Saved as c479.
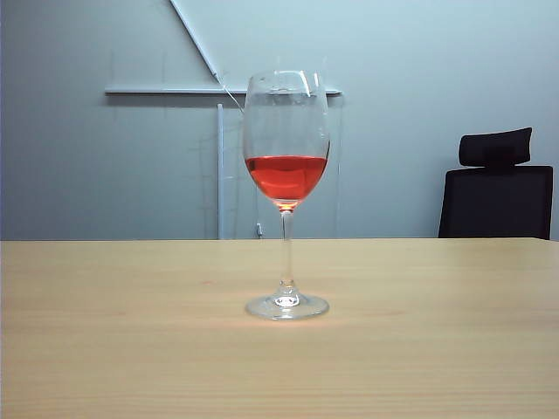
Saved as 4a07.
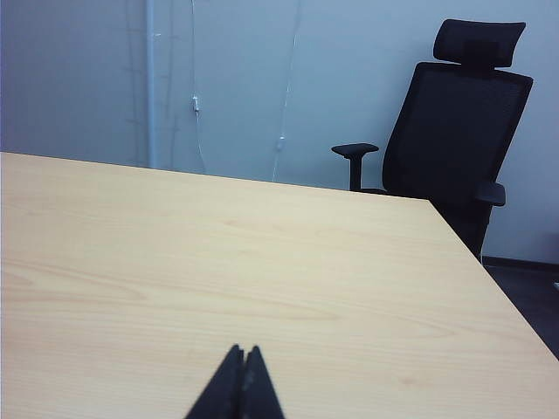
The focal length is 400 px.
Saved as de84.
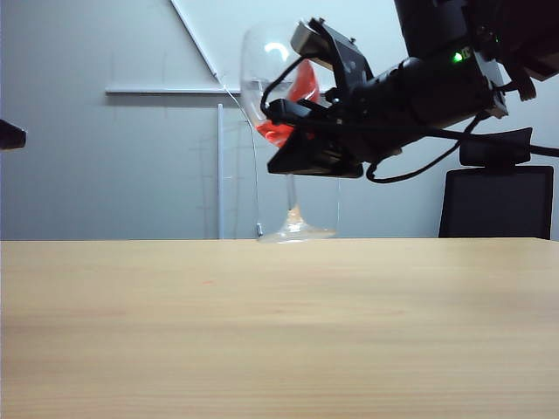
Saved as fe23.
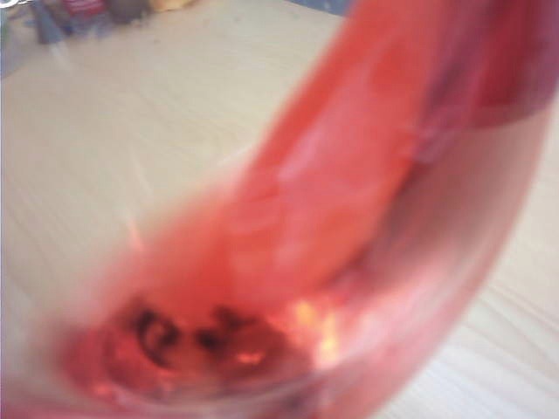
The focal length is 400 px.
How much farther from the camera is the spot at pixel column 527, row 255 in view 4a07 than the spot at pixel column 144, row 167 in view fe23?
1.61 m.

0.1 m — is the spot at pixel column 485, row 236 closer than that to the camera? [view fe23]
No.

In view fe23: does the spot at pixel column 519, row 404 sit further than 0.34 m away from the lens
No.

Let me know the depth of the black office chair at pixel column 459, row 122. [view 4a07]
1.50 m.

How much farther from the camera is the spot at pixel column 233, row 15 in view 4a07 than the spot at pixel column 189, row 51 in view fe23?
1.02 m.

